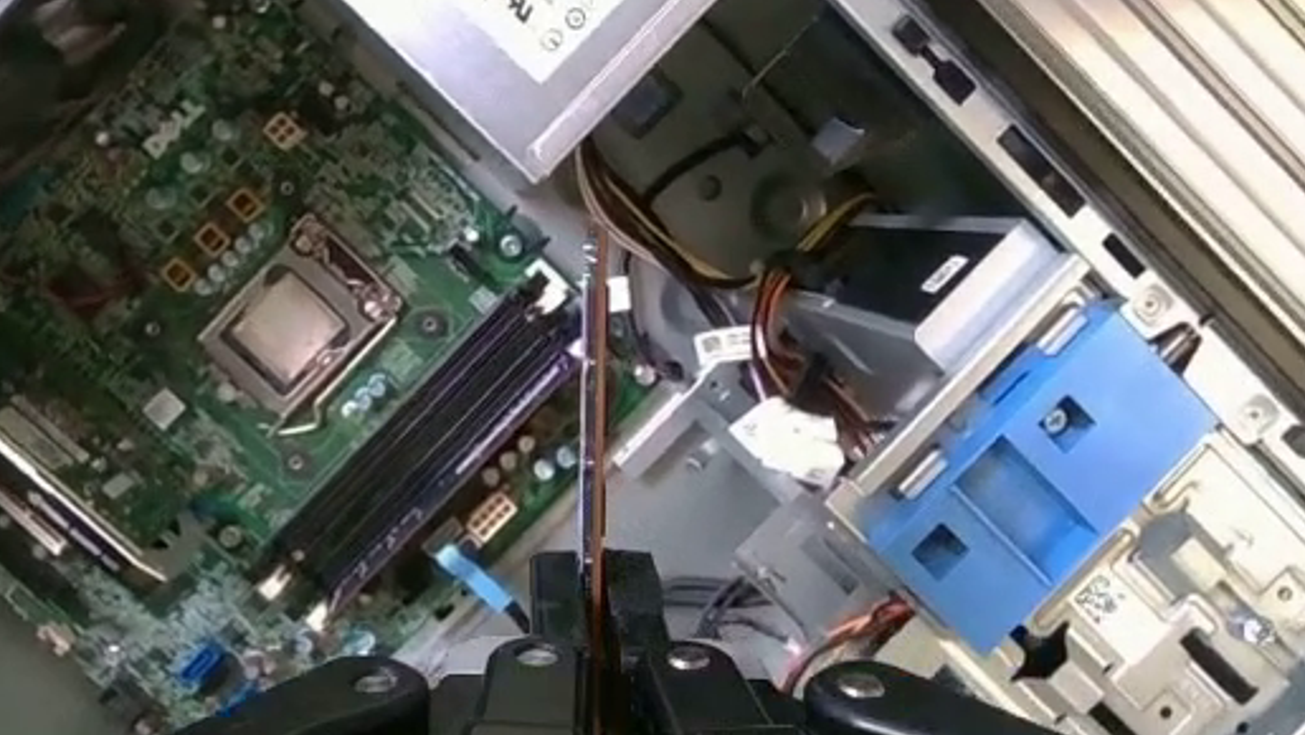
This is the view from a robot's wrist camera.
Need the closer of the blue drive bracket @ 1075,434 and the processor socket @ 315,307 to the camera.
It's the blue drive bracket.
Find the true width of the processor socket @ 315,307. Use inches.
I'd estimate 1.9 in.
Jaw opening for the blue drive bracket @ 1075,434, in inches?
About 1.8 in, judging by the image.
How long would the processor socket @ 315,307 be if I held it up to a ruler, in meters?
I'd put the processor socket @ 315,307 at 0.069 m.
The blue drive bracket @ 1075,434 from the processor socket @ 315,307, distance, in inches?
The distance is about 10.0 in.
